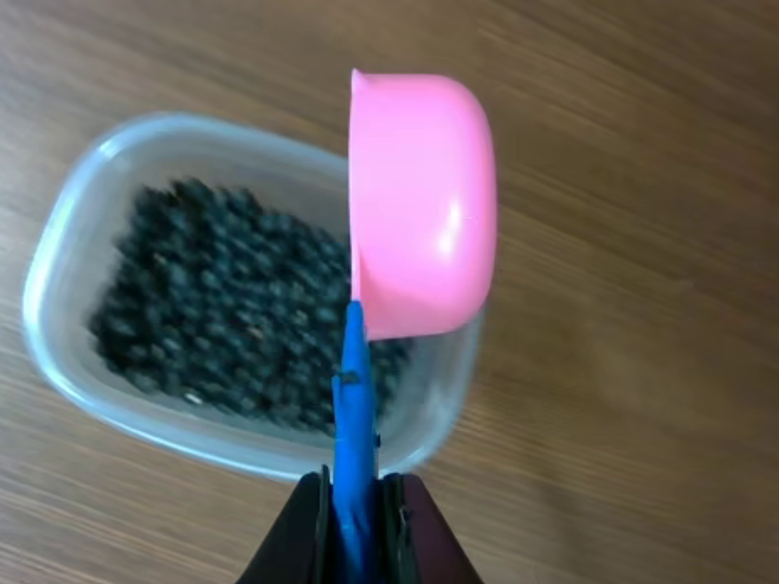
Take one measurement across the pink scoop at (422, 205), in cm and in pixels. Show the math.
Physical size ~ 3.5 cm
Endpoints: (350, 205), (495, 205)
Size in pixels = 495 - 350 = 145 px
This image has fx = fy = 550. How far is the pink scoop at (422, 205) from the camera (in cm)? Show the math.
Depth = focal length * physical size / size in pixels = 550 * 3.5 / 145 = 13.3 cm
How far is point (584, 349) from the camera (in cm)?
29.8
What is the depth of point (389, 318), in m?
0.137
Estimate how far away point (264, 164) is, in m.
0.215
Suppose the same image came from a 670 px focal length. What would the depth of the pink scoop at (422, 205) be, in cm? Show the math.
Depth = focal length * physical size / size in pixels = 670 * 3.5 / 145 = 16.2 cm
